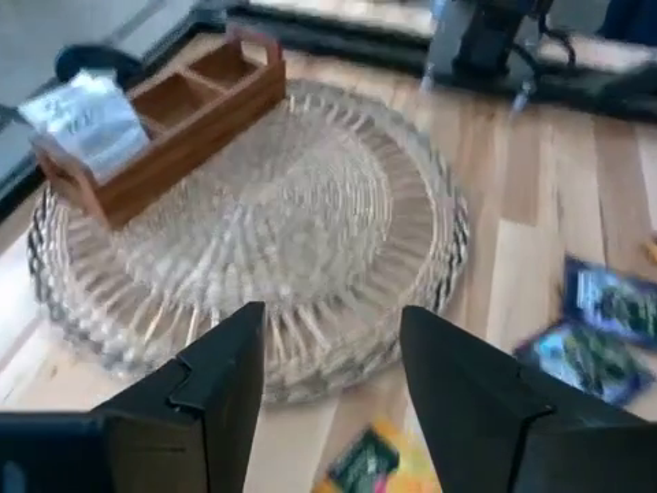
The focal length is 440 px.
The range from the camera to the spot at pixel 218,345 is 3 in.
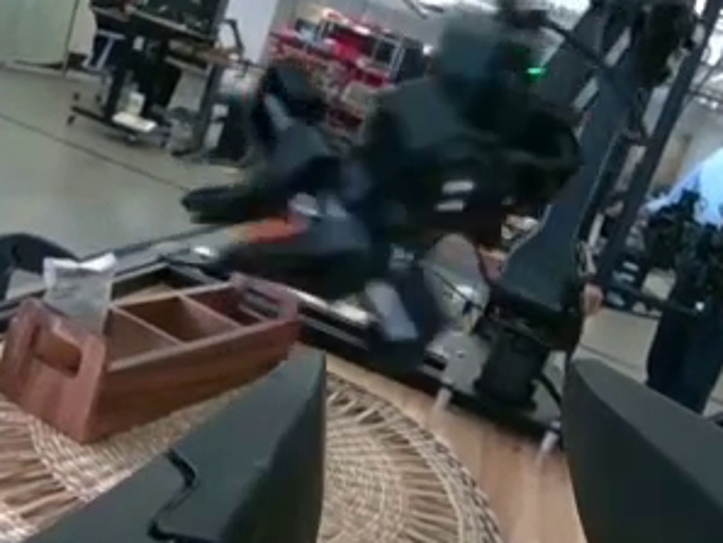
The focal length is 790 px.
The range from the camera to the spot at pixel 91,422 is 19 in.
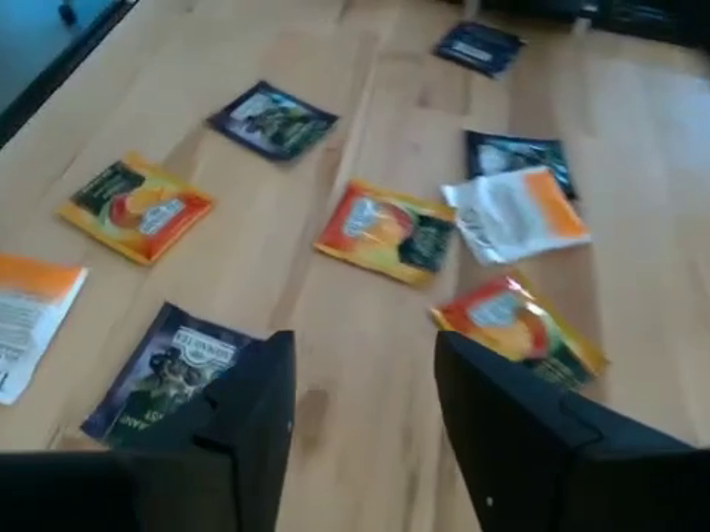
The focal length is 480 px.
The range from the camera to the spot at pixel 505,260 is 12 in.
